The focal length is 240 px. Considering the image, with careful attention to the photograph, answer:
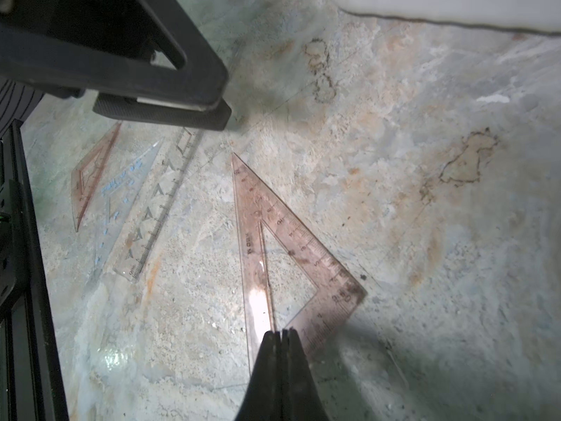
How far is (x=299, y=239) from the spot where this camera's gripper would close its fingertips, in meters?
0.046

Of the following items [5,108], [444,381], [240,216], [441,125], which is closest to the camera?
[444,381]

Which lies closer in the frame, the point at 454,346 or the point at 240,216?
the point at 454,346

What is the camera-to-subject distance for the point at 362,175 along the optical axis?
0.387 ft

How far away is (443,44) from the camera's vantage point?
119 millimetres

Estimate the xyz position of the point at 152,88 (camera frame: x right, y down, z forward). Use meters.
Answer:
(-0.049, -0.043, 0.088)

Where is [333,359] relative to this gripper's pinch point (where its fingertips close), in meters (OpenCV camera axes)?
(0.023, 0.009, 0.006)

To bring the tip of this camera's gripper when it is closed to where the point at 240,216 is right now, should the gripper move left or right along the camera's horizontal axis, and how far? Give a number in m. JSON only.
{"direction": "left", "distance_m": 0.023}

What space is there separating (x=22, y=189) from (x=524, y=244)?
492mm

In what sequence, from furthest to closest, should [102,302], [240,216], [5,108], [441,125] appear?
[5,108] > [102,302] > [240,216] > [441,125]

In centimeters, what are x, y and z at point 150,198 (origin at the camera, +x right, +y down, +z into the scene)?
(-10.3, -0.9, 18.4)

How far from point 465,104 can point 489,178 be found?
0.035m

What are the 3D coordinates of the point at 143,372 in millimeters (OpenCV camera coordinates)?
(-82, 90, 140)

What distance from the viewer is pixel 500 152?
0.097 m

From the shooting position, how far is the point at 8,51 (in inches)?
2.81

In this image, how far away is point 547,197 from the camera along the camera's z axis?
0.088 metres

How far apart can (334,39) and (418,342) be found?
16.0 cm

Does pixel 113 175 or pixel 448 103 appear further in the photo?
pixel 113 175

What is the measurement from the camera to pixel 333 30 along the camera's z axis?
15.2 centimetres

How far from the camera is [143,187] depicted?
0.193 metres

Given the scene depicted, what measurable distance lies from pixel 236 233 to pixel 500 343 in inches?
4.72

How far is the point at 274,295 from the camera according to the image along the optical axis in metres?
0.120

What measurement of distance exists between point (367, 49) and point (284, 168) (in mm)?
80

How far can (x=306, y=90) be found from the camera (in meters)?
0.147

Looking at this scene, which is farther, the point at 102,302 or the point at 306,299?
the point at 102,302

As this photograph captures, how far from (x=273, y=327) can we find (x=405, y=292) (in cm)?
6.1

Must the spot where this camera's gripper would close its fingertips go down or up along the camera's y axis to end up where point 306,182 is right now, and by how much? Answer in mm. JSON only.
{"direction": "up", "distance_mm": 64}
